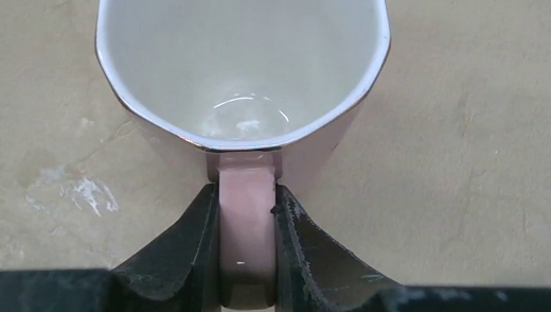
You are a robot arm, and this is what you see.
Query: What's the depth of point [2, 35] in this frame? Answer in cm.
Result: 25.0 centimeters
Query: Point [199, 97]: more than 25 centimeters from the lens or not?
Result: Nope
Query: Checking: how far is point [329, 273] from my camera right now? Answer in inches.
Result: 3.1 inches
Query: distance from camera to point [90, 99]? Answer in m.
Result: 0.238 meters
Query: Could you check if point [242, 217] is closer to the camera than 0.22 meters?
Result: Yep
